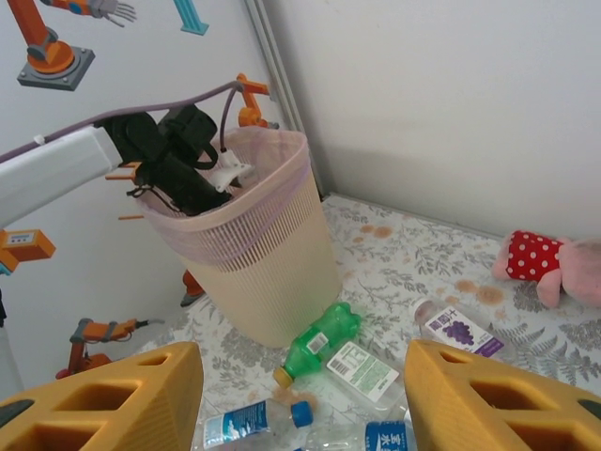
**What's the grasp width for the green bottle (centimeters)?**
5.3

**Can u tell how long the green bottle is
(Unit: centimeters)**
15.2

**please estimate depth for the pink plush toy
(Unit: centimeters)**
53.5

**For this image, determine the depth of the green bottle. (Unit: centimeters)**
55.0

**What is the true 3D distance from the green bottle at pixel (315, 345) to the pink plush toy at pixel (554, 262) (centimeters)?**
36.9

